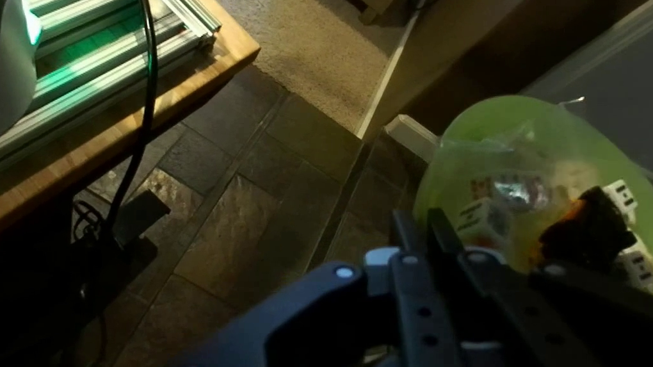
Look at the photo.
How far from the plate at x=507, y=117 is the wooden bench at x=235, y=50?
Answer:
42.9 cm
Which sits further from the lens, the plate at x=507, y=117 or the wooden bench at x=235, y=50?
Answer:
the wooden bench
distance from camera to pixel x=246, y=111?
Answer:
144.6 cm
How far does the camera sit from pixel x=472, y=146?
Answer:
19.1 cm
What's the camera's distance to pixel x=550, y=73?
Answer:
105.5 cm
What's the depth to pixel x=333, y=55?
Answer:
172.5 cm
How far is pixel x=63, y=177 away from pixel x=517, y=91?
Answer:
100.6 cm
